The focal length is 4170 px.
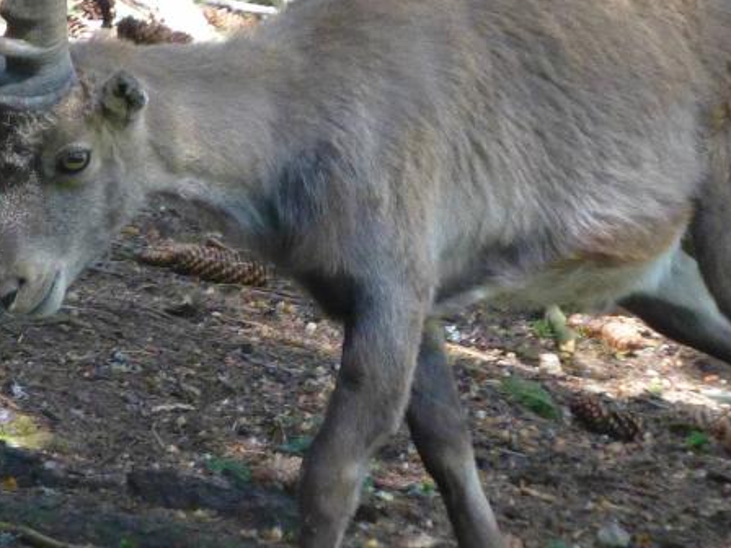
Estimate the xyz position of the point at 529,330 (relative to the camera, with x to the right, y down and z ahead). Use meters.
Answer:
(0.66, 0.23, 16.80)

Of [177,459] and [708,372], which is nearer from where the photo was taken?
[177,459]

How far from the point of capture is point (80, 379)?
13.8m

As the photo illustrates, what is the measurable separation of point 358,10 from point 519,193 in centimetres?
73

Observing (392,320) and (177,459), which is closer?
(392,320)

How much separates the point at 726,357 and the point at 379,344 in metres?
2.49

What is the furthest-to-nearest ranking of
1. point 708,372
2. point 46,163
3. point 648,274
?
point 708,372 → point 648,274 → point 46,163

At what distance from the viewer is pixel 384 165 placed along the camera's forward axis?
1115 centimetres

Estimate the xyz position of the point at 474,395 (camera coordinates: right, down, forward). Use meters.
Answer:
(0.39, 0.44, 15.05)

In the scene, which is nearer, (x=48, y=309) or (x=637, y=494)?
(x=48, y=309)

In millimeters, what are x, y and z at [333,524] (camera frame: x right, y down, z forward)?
(-81, 639, 10637)

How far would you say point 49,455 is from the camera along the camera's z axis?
41.1ft

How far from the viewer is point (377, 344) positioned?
10.8 meters

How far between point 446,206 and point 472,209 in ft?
0.76

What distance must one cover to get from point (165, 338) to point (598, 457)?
1.65 metres

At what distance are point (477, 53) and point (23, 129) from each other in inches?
71.0

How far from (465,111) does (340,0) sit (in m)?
0.51

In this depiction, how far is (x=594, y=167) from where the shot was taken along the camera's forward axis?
12158mm

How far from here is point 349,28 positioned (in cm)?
1167

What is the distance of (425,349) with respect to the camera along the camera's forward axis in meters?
11.8

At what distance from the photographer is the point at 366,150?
36.5ft

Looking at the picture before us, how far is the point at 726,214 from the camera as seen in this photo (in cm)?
1227

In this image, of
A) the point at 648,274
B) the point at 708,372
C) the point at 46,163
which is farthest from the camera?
the point at 708,372
